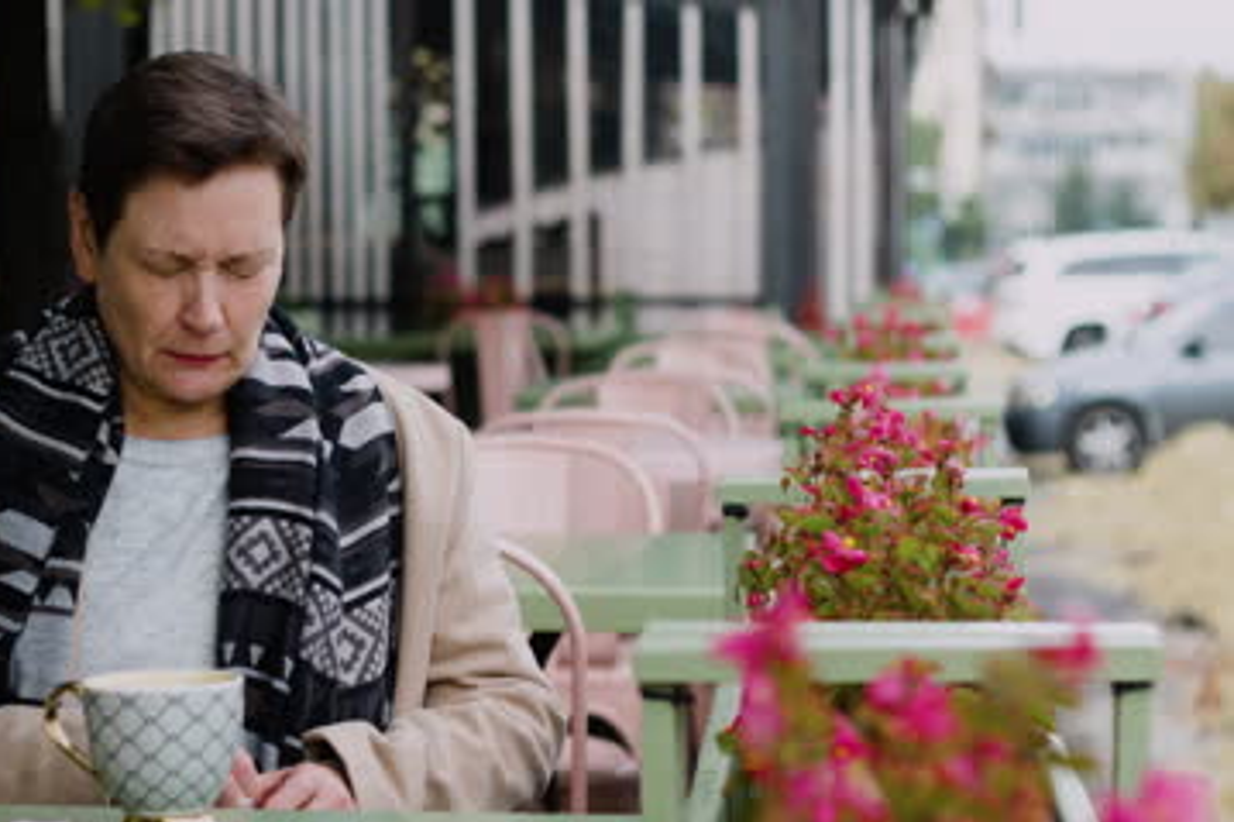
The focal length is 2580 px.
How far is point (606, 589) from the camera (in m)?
3.295
